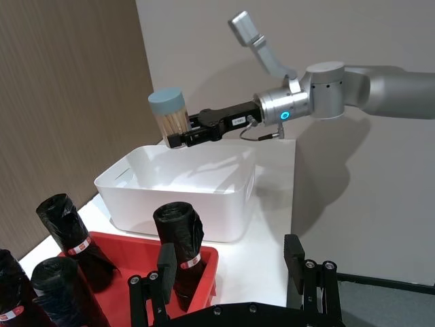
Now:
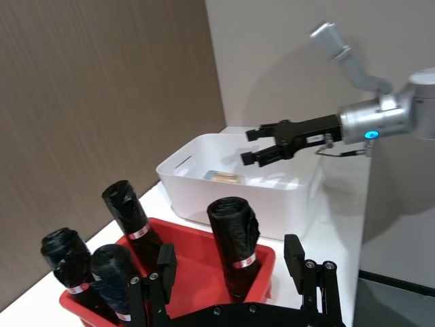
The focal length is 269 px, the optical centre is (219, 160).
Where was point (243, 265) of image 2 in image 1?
[190, 265]
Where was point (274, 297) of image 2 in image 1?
[218, 294]
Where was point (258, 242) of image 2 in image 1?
[202, 244]
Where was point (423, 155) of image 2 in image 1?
[334, 160]
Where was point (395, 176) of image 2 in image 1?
[314, 179]
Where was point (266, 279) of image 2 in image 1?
[211, 278]
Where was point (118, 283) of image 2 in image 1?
[65, 296]
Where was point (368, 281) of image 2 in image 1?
hidden
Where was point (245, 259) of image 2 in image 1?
[191, 260]
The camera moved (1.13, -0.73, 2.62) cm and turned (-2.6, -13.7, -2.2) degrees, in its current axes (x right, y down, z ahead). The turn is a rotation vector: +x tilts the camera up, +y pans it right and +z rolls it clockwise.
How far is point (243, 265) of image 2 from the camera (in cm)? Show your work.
Same point in image 1: (190, 265)
Lens distortion: small
Without the rotation = (190, 265) rotated by (2.6, 13.7, 2.2) degrees = (251, 251)
Parallax in y = 251 - 265 = -14 px
Pixels from centre = 251 - 160 = 91 px
Depth = (focal length × move down - pixels from centre × move ahead) / parallax = (269 × (-0.73) - 91 × 2.62) / (-14) = (-196.37 - 238.42) / (-14) = -434.79 / (-14) = 31.1 cm
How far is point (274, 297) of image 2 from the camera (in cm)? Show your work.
Same point in image 1: (218, 294)
Lens distortion: small
Without the rotation = (218, 294) rotated by (2.6, 13.7, 2.2) degrees = (278, 283)
Parallax in y = 283 - 297 = -14 px
Pixels from centre = 283 - 160 = 123 px
Depth = (focal length × move down - pixels from centre × move ahead) / parallax = (269 × (-0.73) - 123 × 2.62) / (-14) = (-196.37 - 322.26) / (-14) = -518.63 / (-14) = 37.0 cm
